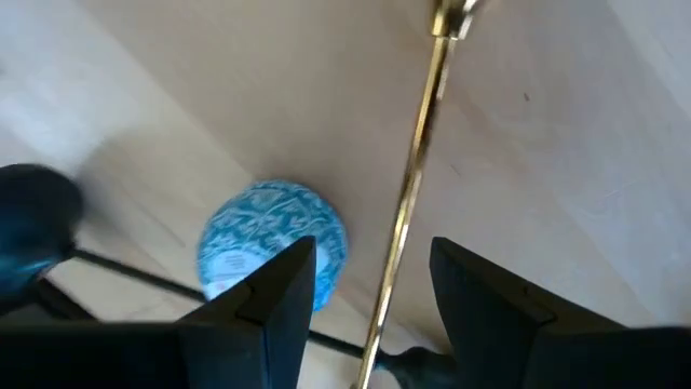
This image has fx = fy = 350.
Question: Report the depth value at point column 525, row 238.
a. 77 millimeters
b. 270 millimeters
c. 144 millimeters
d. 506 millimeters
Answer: c.

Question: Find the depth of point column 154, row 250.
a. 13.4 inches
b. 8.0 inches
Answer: b.

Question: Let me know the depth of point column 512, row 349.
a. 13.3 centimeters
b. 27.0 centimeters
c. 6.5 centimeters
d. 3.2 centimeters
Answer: c.

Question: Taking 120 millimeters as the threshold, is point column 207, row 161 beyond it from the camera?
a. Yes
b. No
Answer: a.

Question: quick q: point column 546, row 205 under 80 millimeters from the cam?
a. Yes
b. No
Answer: b.

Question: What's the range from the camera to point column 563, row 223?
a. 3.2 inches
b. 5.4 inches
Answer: b.

